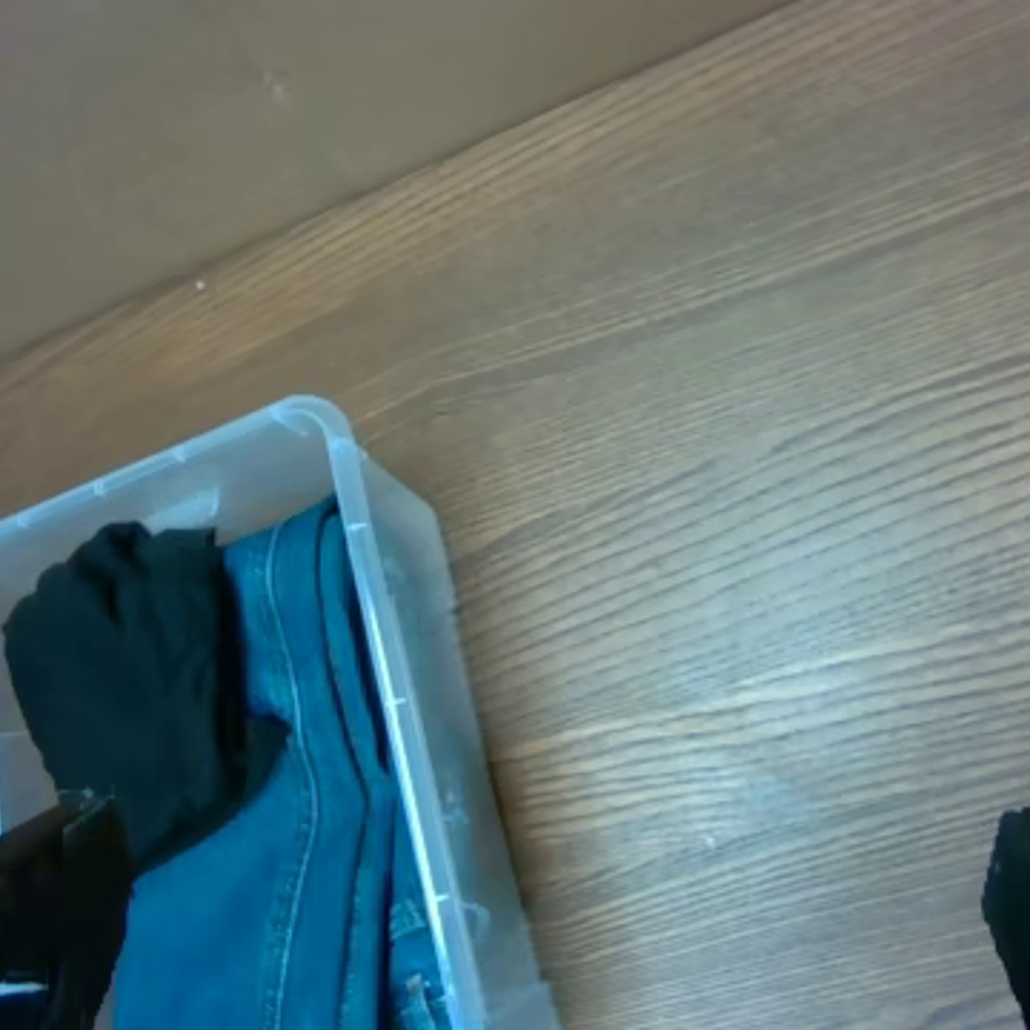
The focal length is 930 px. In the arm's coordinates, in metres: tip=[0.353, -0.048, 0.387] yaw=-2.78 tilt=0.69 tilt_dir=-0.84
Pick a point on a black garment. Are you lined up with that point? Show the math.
Black garment: pixel (124, 639)
Spot straight below the gripper: (789, 738)
Offset right in the image ≈ -0.315 m
Offset up in the image ≈ 0.045 m
Image right, in the arm's axes = (cos(yaw), sin(yaw)) = (cos(-2.78), sin(-2.78)) = (-0.935, -0.354)
Image up, in the arm's axes = (-sin(yaw), cos(yaw)) = (0.354, -0.935)
Move = offset right · image right + offset up · image up = -0.315 · (-0.935, -0.354) + 0.045 · (0.354, -0.935) = (0.310, 0.069) m
Target = tip + move = (0.353, -0.048) + (0.310, 0.069) = (0.663, 0.021) m
Length of the move = √(0.310² + 0.069²) = 0.318 m
Lined up (within 0.02 m)? 0.318 ≥ 0.02, so no
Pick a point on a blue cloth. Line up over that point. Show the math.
Blue cloth: pixel (258, 945)
Spot straight below the gripper: (789, 738)
Offset right in the image ≈ -0.256 m
Offset up in the image ≈ -0.103 m
Image right, in the arm's axes = (cos(yaw), sin(yaw)) = (cos(-2.78), sin(-2.78)) = (-0.935, -0.354)
Image up, in the arm's axes = (-sin(yaw), cos(yaw)) = (0.354, -0.935)
Move = offset right · image right + offset up · image up = -0.256 · (-0.935, -0.354) + (-0.103) · (0.354, -0.935) = (0.203, 0.187) m
Target = tip + move = (0.353, -0.048) + (0.203, 0.187) = (0.556, 0.139) m
Length of the move = √(0.203² + 0.187²) = 0.276 m
Lined up before the move (within 0.02 m)? 0.276 ≥ 0.02, so no
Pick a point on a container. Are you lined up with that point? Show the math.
Container: pixel (264, 467)
Spot straight below the gripper: (789, 738)
Offset right in the image ≈ -0.245 m
Offset up in the image ≈ 0.131 m
Image right, in the arm's axes = (cos(yaw), sin(yaw)) = (cos(-2.78), sin(-2.78)) = (-0.935, -0.354)
Image up, in the arm's axes = (-sin(yaw), cos(yaw)) = (0.354, -0.935)
Move = offset right · image right + offset up · image up = -0.245 · (-0.935, -0.354) + 0.131 · (0.354, -0.935) = (0.275, -0.036) m
Target = tip + move = (0.353, -0.048) + (0.275, -0.036) = (0.628, -0.084) m
Length of the move = √(0.275² + (-0.036)²) = 0.277 m
Lined up (within 0.02 m)? 0.277 ≥ 0.02, so no
